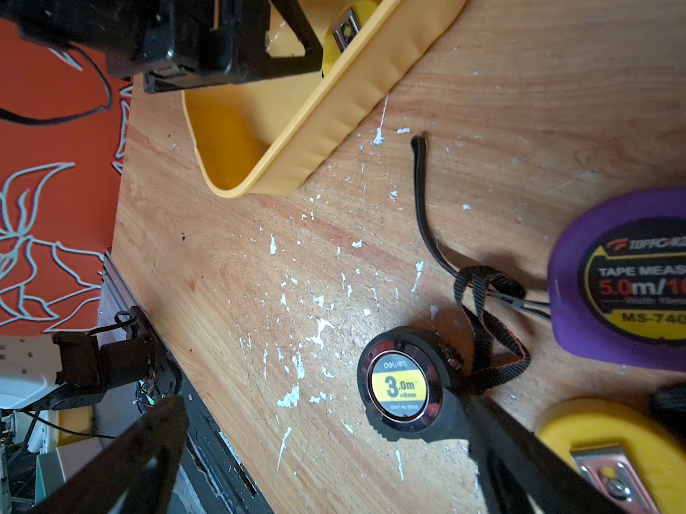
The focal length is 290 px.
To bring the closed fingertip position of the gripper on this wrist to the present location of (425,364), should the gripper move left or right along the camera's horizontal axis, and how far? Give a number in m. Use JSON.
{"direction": "right", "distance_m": 0.048}

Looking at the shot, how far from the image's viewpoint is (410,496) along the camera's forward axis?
0.678 feet

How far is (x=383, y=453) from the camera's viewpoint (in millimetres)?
219

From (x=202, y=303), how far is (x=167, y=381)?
0.14 meters

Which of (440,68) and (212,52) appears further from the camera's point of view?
(440,68)

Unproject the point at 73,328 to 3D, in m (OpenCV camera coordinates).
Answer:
(-0.626, 0.155, 0.644)

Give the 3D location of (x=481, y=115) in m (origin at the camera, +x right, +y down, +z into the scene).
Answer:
(0.083, -0.081, 0.176)

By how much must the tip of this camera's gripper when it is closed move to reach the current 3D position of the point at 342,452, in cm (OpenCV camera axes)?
(0.2, 10.1, 14.5)

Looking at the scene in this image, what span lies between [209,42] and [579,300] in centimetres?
20.7

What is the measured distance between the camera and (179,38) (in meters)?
0.13

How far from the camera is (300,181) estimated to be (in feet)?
0.80

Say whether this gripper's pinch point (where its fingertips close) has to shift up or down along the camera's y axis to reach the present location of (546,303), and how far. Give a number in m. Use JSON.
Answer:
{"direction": "up", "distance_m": 0.027}

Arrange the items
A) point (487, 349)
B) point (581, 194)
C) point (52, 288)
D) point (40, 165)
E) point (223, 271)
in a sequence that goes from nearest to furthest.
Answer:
point (581, 194) < point (487, 349) < point (223, 271) < point (40, 165) < point (52, 288)

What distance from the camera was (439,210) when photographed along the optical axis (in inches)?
7.55

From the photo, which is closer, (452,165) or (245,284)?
(452,165)

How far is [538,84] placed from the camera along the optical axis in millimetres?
160

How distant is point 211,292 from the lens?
36.0 cm

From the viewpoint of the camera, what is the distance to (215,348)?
0.35m

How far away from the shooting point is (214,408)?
1.166 feet

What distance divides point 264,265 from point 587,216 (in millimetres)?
254

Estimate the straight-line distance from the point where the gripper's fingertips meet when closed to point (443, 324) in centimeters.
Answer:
11.8

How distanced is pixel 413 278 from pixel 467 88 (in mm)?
117

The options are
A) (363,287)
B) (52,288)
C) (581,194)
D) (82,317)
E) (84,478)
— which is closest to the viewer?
(84,478)

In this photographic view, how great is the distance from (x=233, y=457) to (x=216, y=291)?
0.599 ft

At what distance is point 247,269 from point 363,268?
15.0 centimetres

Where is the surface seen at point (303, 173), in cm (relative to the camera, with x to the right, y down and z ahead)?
(-3.3, -6.5, 23.7)

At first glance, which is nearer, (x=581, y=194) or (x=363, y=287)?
(x=581, y=194)
